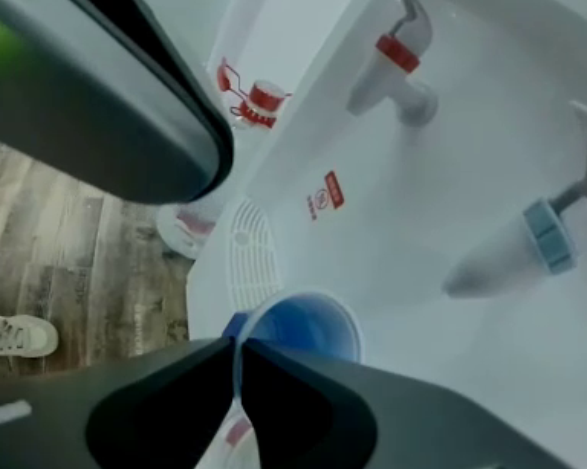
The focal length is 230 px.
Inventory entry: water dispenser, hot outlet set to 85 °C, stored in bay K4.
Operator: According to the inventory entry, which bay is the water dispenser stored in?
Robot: The water dispenser is stored in bay K4.
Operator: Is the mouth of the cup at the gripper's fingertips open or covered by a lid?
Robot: The cup's mouth is open, with no lid on it.
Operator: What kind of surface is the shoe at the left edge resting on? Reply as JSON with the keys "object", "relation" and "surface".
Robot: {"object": "shoe", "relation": "on", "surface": "wood-look floor"}
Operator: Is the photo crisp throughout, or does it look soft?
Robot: The photo looks soft and slightly blurry rather than crisp.
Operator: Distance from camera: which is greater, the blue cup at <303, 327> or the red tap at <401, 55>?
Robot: blue cup
